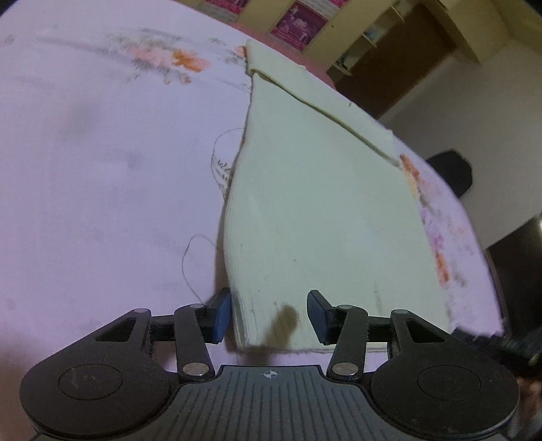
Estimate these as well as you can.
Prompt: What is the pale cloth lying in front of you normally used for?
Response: Drying or wiping things

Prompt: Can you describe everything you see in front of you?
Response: A long, pale greenish-white cloth is spread out on a pinkish sheet with floral patches, and its far end looks folded over. Two black gripper fingers reach in from the bottom of the view near the cloth's closest edge. Blurry background items and part of a dark device are visible toward the right.

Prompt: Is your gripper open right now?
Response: Yes, it's open.

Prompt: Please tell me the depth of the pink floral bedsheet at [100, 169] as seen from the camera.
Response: 11.4cm

